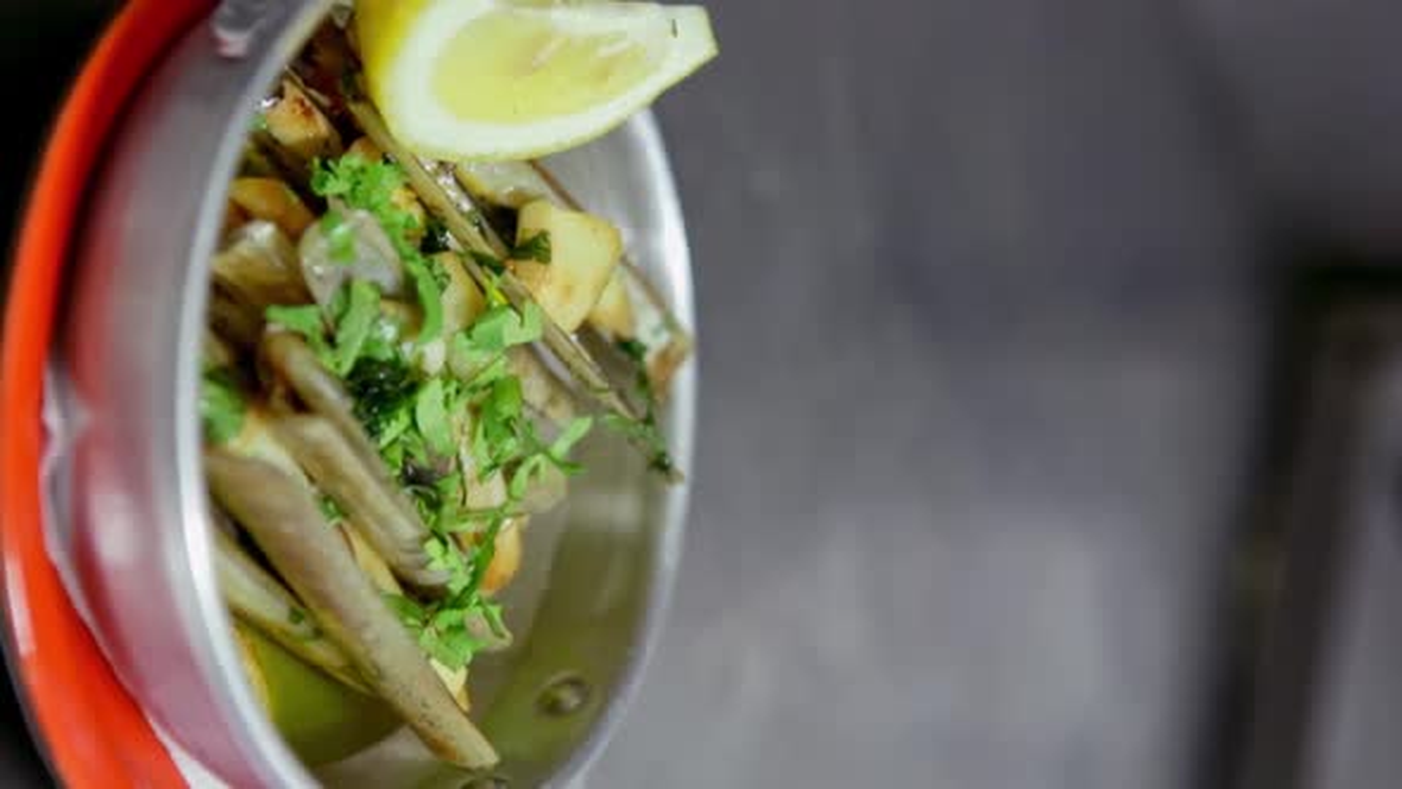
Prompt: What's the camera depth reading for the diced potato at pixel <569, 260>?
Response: about 483 mm

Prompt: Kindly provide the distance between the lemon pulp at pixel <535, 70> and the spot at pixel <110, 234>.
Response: about 89 mm

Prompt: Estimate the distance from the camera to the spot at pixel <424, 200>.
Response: about 455 mm

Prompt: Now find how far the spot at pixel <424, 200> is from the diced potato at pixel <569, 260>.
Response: about 39 mm

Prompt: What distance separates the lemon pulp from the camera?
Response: about 450 mm

